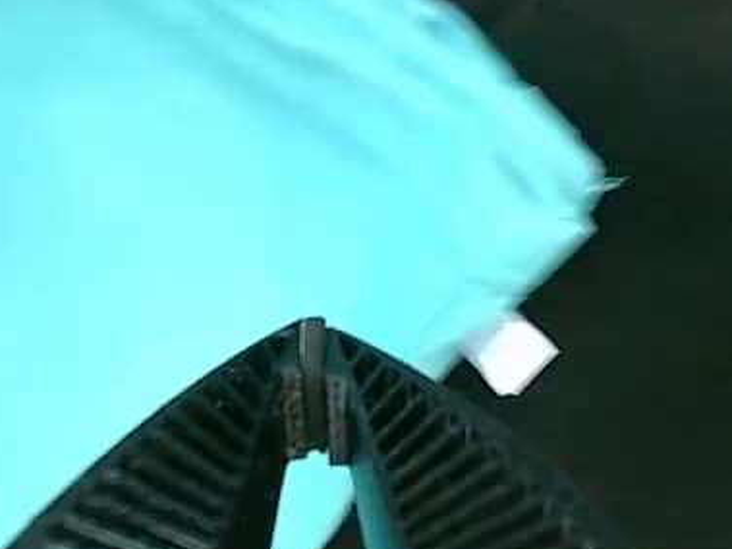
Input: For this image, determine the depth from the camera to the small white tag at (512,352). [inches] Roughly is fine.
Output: Estimated at 8 in.
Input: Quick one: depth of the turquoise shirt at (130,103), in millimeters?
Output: Approximately 186 mm.
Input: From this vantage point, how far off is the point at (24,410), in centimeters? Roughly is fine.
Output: Depth: 21 cm.
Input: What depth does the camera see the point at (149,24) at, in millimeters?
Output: Somewhere near 182 mm.
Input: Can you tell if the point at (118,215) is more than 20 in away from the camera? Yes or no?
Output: No
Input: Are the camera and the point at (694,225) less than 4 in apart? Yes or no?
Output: No
